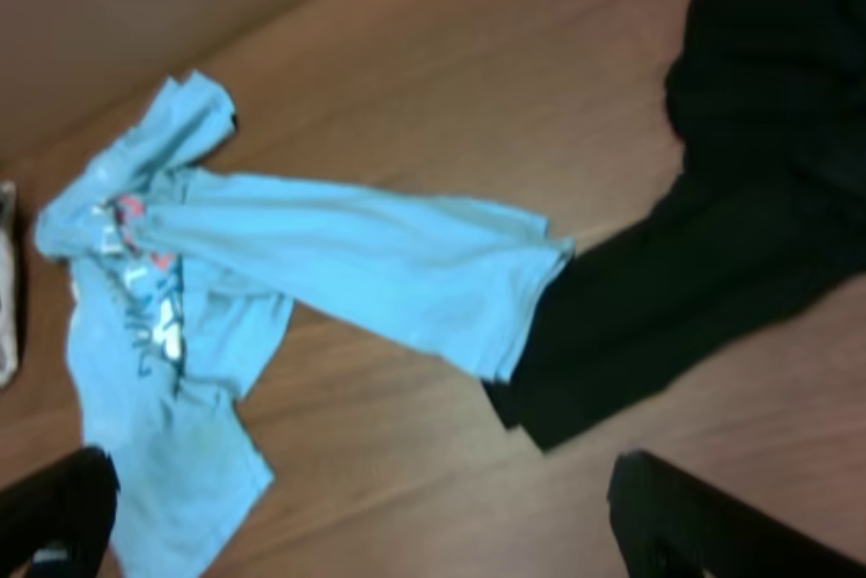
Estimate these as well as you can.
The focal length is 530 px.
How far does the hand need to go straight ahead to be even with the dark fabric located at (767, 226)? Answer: approximately 291mm
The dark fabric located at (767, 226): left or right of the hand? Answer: right
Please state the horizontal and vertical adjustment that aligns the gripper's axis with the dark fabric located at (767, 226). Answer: 290mm right, 49mm down
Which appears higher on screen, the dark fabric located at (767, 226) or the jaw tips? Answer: the dark fabric located at (767, 226)
